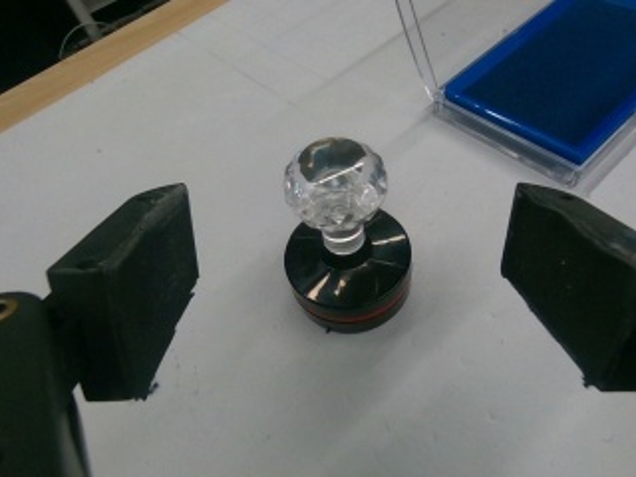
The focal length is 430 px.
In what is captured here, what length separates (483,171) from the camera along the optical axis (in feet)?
0.714

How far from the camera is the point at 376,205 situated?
0.141 m

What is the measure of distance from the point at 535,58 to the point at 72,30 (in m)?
1.598

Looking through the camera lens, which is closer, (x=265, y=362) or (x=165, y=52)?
(x=265, y=362)

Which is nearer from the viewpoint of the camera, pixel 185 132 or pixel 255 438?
pixel 255 438

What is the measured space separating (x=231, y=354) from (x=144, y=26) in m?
0.352

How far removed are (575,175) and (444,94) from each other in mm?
80

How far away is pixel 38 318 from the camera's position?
0.068m

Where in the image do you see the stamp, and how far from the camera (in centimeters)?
[344,251], 16.6 centimeters

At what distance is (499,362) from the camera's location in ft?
0.539

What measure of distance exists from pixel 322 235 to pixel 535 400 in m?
0.099

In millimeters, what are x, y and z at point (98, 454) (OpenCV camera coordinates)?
(-86, 85, 171)

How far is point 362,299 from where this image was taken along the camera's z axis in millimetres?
165

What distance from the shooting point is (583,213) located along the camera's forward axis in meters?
0.088

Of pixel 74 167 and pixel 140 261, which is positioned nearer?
pixel 140 261

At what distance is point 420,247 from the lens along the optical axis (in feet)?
0.654

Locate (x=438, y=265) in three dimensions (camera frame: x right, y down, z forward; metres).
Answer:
(0.054, 0.012, 0.192)

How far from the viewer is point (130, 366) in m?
0.076
